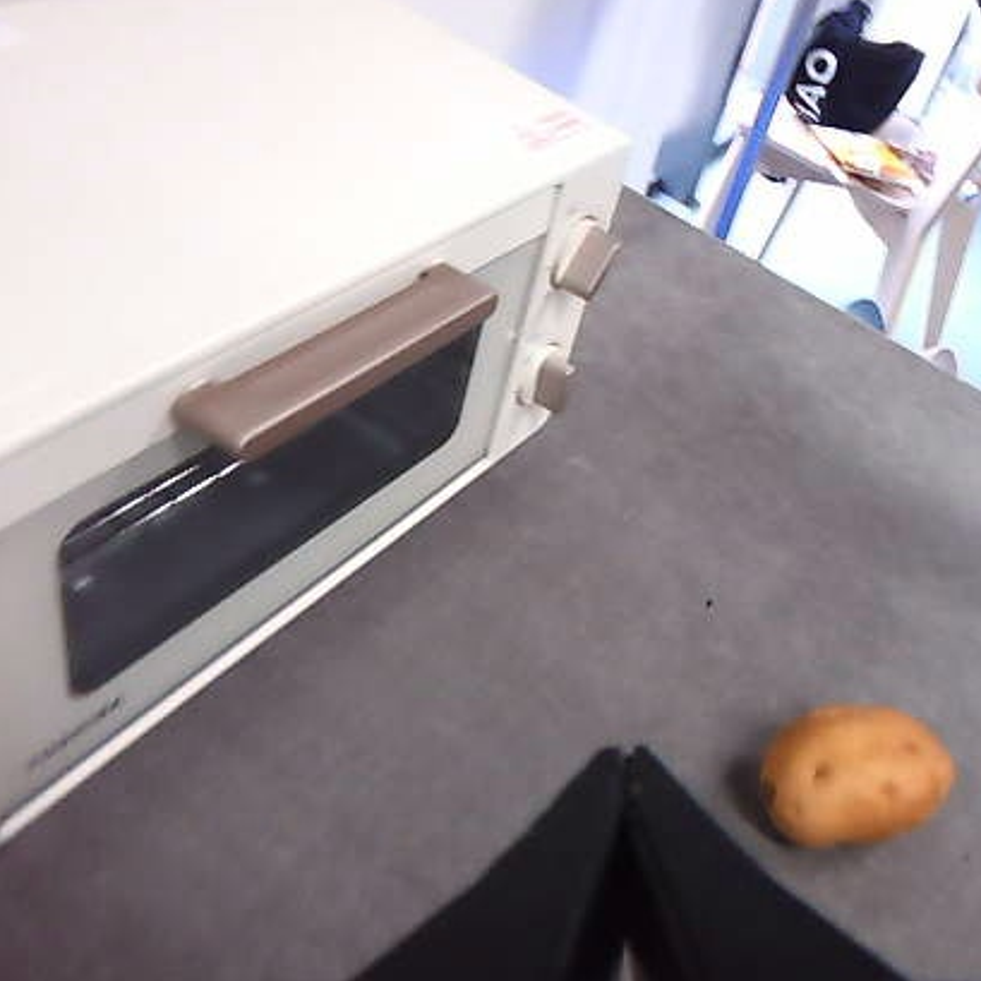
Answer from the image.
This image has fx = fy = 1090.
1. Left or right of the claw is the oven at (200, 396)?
Left.
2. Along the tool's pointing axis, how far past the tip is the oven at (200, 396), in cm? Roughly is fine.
22 cm.
